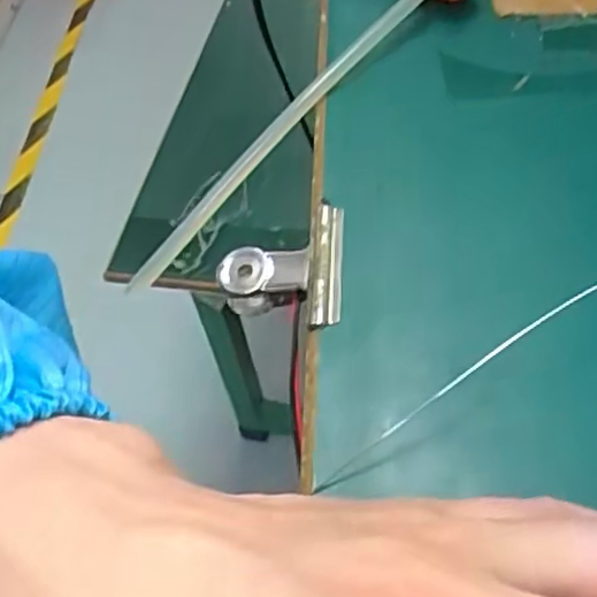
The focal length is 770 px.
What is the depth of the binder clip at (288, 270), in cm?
28.2
